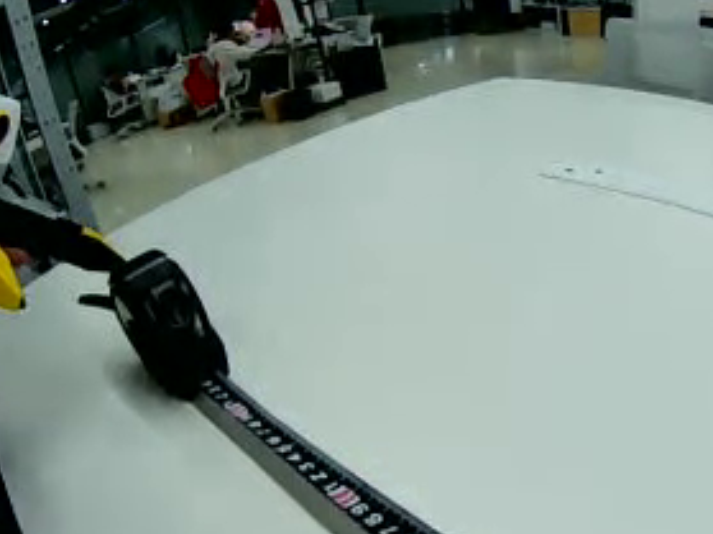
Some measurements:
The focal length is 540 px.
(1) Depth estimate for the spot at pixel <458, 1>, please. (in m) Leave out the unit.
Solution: 6.282
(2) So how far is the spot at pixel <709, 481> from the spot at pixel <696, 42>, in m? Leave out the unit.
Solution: 1.124
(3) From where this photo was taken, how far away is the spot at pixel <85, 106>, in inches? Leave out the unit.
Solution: 225.0
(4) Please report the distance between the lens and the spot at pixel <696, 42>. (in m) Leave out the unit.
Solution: 0.949
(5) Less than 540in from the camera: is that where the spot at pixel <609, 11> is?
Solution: yes
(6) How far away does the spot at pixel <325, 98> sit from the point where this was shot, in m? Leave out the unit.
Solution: 4.866
